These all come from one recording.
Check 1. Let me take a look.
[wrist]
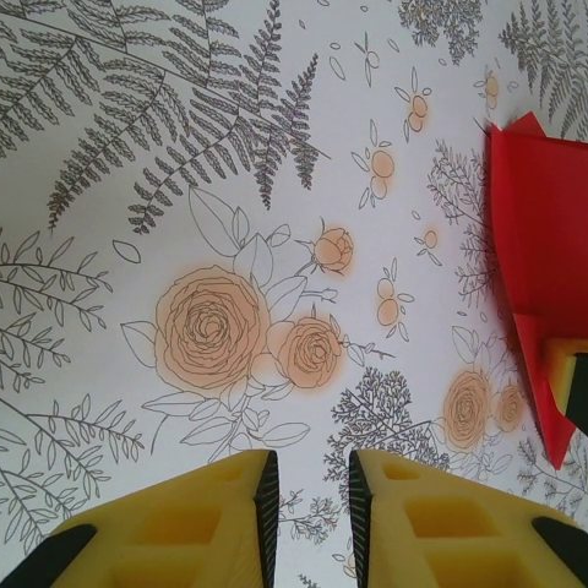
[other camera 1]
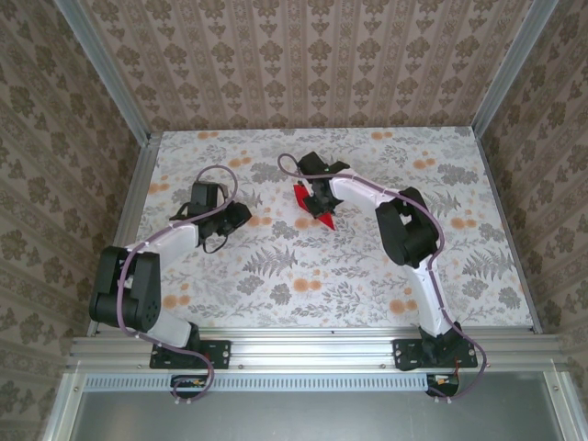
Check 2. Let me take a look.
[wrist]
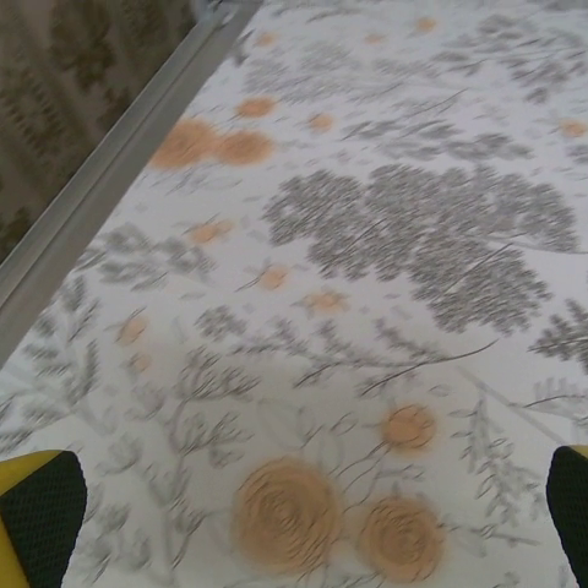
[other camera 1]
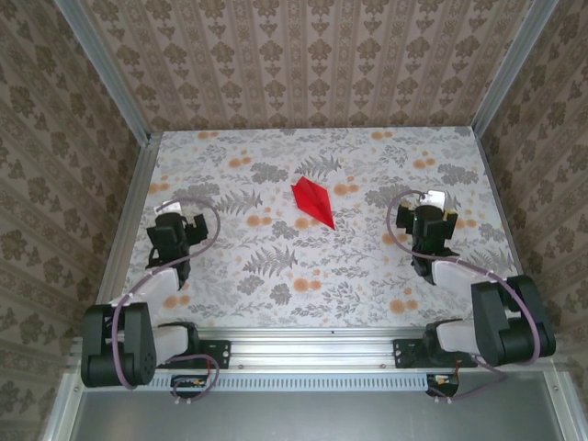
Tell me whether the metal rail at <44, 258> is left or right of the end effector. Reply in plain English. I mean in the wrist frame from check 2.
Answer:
For alignment with the metal rail at <44, 258>, the direction of travel is left.
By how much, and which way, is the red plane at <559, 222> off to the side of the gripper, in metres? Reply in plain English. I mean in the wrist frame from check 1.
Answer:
The lateral offset of the red plane at <559, 222> from the gripper fingertips is 0.124 m right.
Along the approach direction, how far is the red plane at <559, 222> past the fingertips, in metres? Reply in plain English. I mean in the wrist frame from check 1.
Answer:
The along-axis distance from the fingertips to the red plane at <559, 222> works out to 0.159 m.
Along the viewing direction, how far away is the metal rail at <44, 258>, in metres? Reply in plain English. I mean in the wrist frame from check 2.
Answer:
In camera coordinates, the metal rail at <44, 258> has a depth of 0.271 m.
